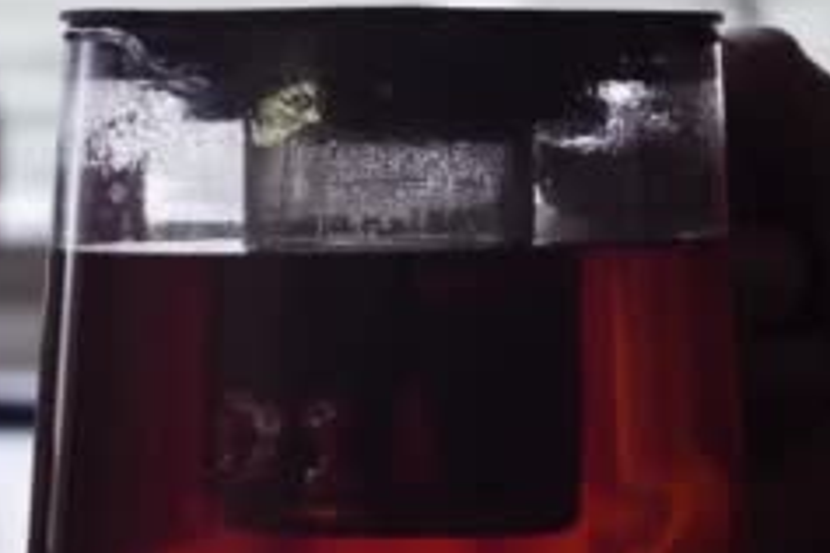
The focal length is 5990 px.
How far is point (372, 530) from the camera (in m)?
1.02
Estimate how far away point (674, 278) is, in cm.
105.6
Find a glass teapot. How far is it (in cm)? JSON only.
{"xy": [386, 337], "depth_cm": 103.1}
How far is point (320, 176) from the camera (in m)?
1.04
